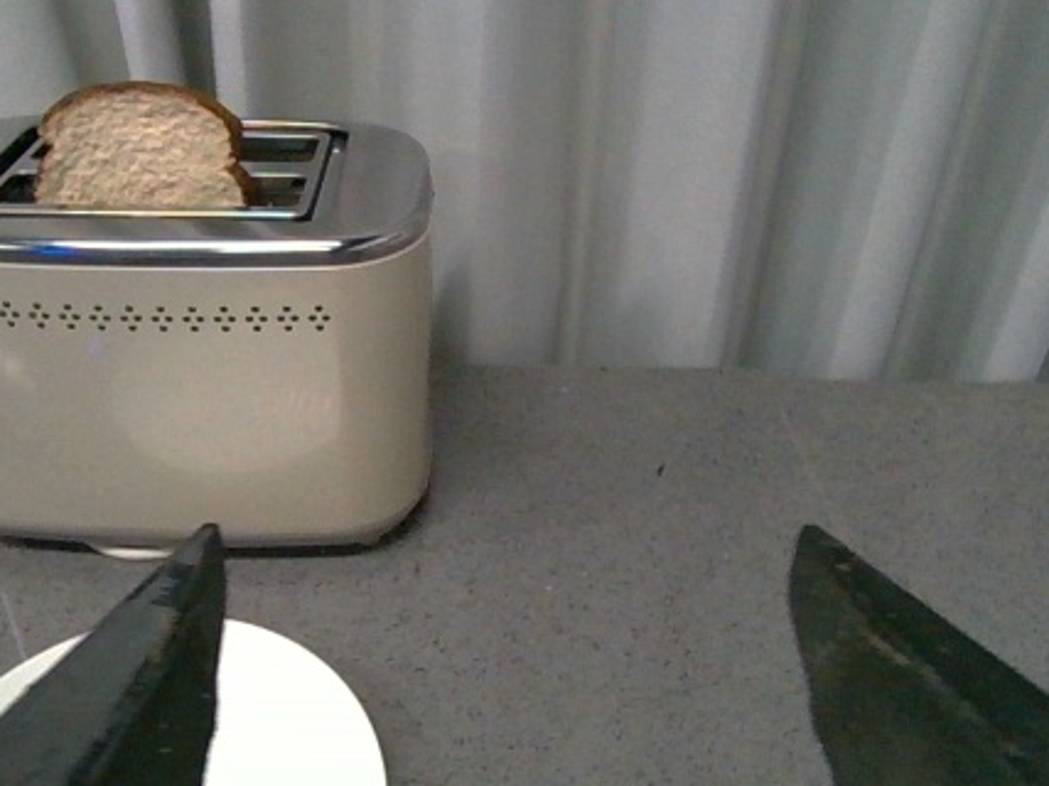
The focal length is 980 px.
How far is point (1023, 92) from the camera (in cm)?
58.4
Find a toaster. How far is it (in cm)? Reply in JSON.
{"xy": [138, 379], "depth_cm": 43.4}
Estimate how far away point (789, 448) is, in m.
0.582
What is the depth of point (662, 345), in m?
0.672
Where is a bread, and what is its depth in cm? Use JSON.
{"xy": [131, 146], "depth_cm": 44.2}
